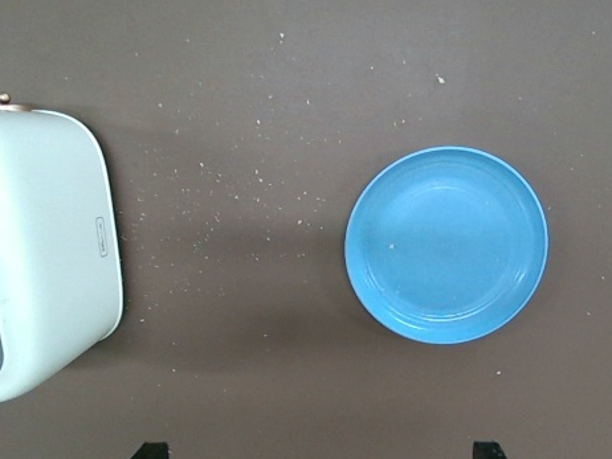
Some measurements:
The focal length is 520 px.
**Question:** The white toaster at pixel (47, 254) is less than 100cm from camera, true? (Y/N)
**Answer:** Y

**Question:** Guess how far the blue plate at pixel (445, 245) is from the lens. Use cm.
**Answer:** 50.7cm

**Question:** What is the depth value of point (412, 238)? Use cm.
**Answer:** 51.0cm

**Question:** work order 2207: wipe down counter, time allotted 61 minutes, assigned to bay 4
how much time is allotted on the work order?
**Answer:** the work order allots 61 minutes.

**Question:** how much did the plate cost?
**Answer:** can't tell from the photo.

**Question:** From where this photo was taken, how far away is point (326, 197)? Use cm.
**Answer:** 51.6cm

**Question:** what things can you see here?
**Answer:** a blue plate, part of a pale rounded appliance that looks like a toaster, lots of crumbs on a brown-grey surface, and two dark gripper tips at the bottom edge.

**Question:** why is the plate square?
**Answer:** it isn't square, the plate is round.

